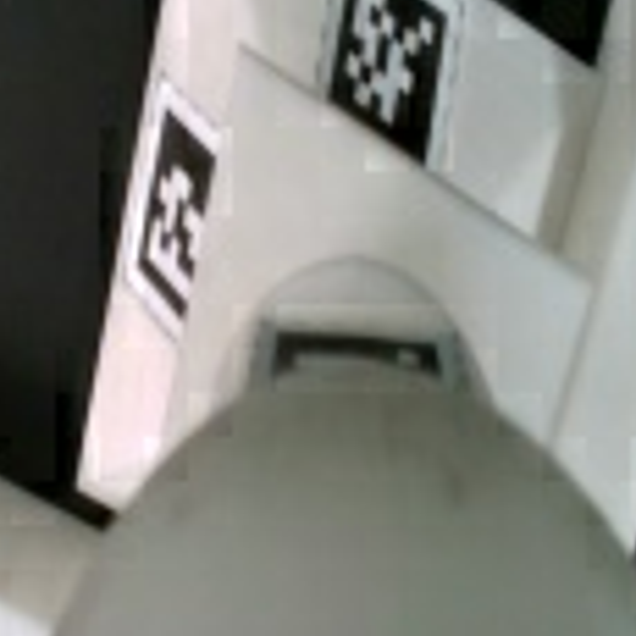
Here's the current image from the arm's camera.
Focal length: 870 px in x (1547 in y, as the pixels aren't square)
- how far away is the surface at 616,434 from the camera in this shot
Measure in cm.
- 16.9 cm
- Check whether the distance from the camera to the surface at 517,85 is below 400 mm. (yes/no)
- yes
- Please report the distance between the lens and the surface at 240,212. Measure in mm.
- 127 mm
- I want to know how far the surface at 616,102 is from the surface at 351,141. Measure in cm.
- 7.1 cm
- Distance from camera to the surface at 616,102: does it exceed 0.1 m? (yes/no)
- yes
